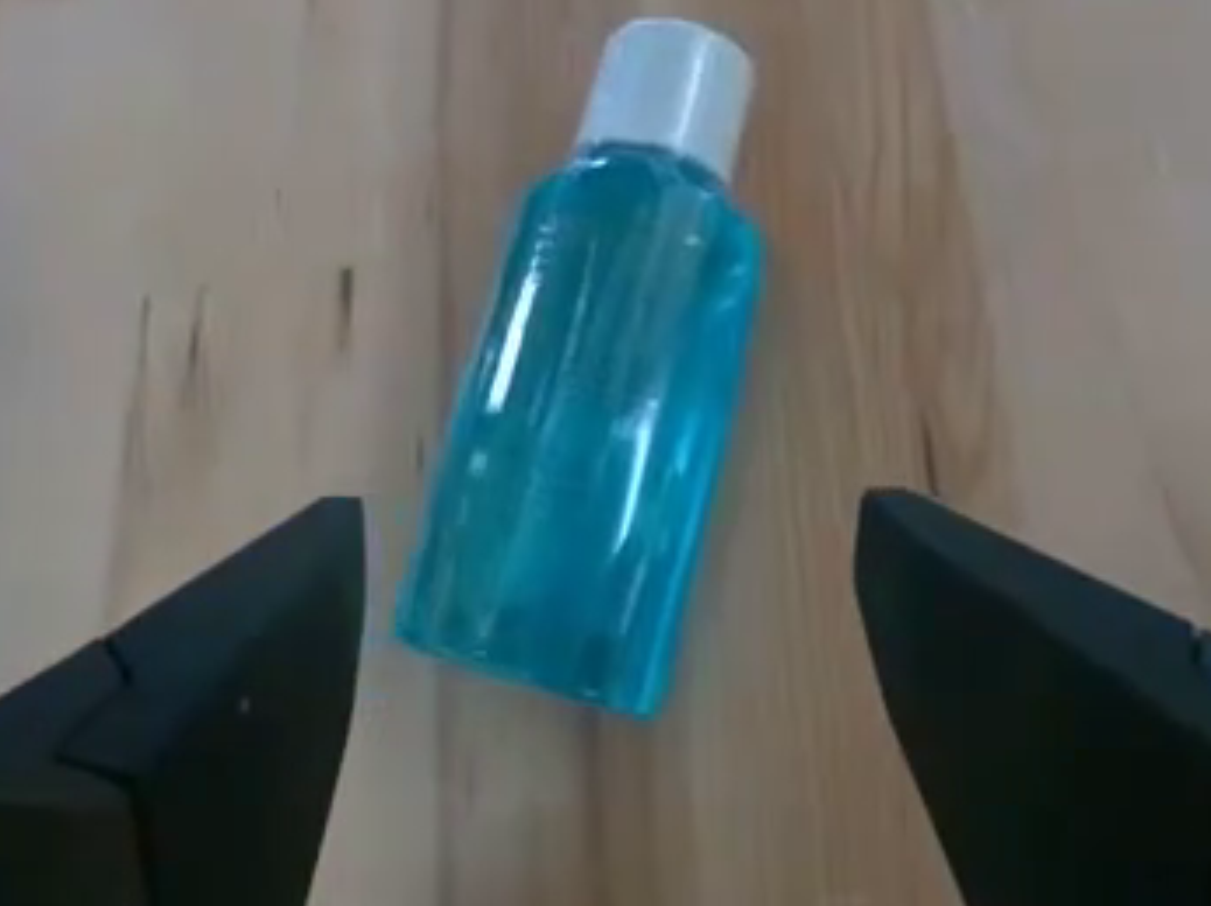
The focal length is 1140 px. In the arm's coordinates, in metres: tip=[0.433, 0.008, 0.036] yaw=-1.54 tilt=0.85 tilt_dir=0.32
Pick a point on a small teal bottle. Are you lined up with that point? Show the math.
Small teal bottle: pixel (586, 442)
Where the gripper would land if lowered vertically: (688, 596)
Gap right in the image ~ -0.010 m
Gap up in the image ~ 0.018 m
Image right, in the arm's axes = (cos(yaw), sin(yaw)) = (cos(-1.54), sin(-1.54)) = (0.031, -1.000)
Image up, in the arm's axes = (-sin(yaw), cos(yaw)) = (1.000, 0.031)
Move = gap right * image right + gap up * image up = -0.010 * (0.031, -1.000) + 0.018 * (1.000, 0.031) = (0.018, 0.011) m
Goal = tip + move = (0.433, 0.008) + (0.018, 0.011) = (0.451, 0.019) m
Length of the move = sqrt(0.018**2 + 0.011**2) = 0.021 m
Lined up (within 0.02 m)? 0.021 >= 0.02, so no
